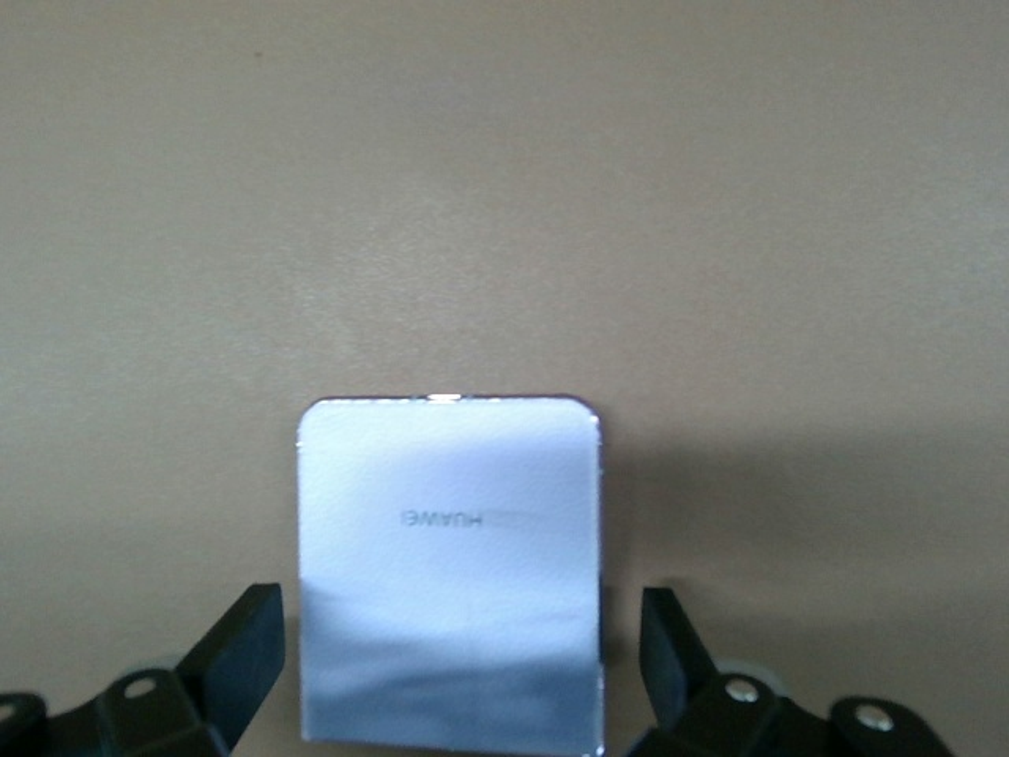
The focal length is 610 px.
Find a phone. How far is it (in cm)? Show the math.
Location: (450, 560)
Opposite edges: (301, 578), (600, 574)
Apparent span = sqrt((600 - 301)**2 + (578 - 574)**2) = 299 px
Real span ~ 7.4 cm
Distance from the camera = focal length * real span / apparent span = 610 * 7.4 / 299 = 15.1 cm
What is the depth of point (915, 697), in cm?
14.9
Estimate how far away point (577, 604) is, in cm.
14.5
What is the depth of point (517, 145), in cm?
16.4
